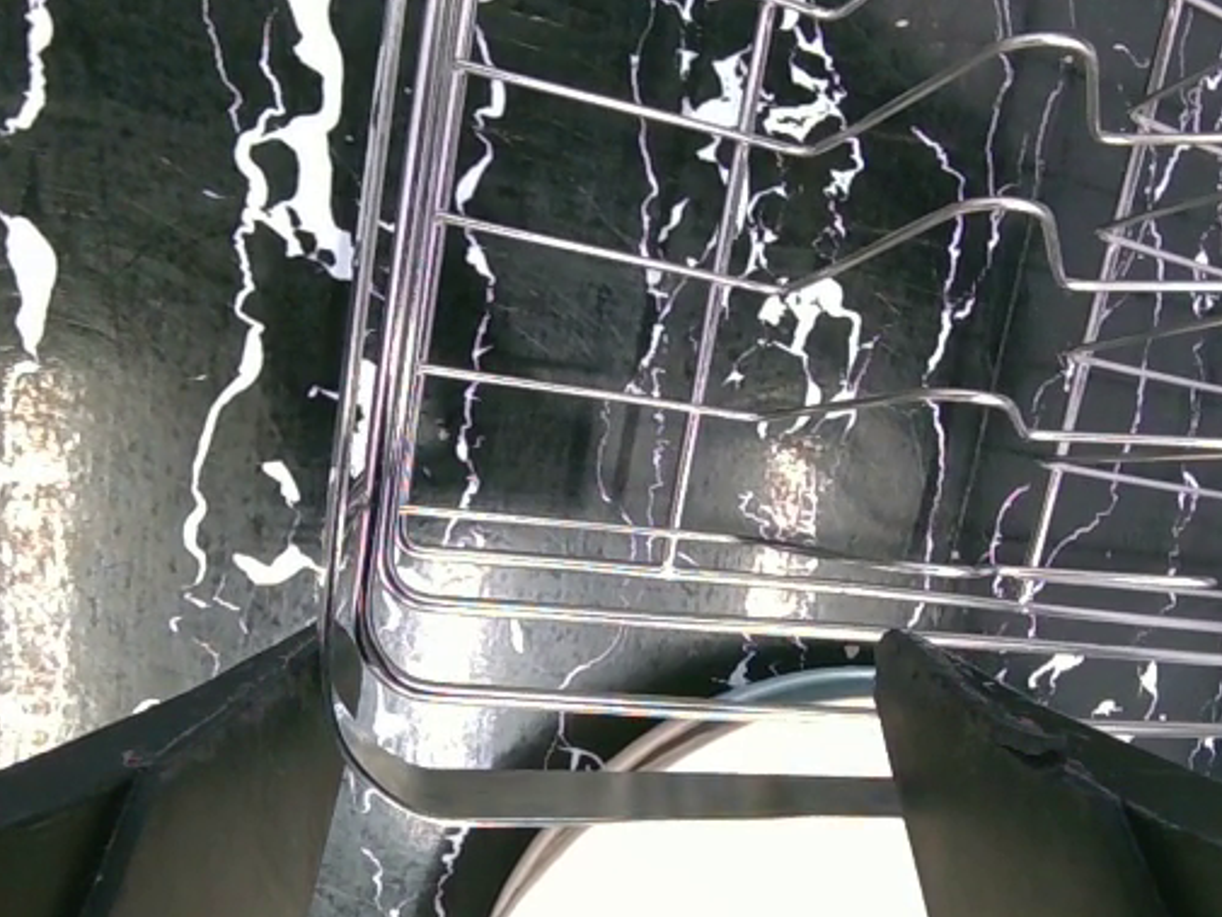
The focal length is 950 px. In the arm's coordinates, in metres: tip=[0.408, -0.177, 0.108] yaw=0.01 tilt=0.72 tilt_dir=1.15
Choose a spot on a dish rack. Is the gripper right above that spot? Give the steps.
Dish rack: at (456, 567)
Spot straight below the gripper: (495, 526)
Offset right in the picture: about -0.009 m
Offset up in the picture: about -0.010 m
Picture right, in the arm's axes = (cos(yaw), sin(yaw)) = (cos(0.01), sin(0.01)) = (1.000, 0.010)
Picture up, in the arm's axes = (-sin(yaw), cos(yaw)) = (-0.010, 1.000)
Move = offset right * picture right + offset up * picture up = -0.009 * (1.000, 0.010) + (-0.010) * (-0.010, 1.000) = (-0.009, -0.010) m
Goal = tip + move = (0.408, -0.177) + (-0.009, -0.010) = (0.399, -0.187) m
Length of the move = sqrt((-0.009)^2 + (-0.010)^2) = 0.013 m
Lined up (within 0.02 m)? 0.013 < 0.02, so yes
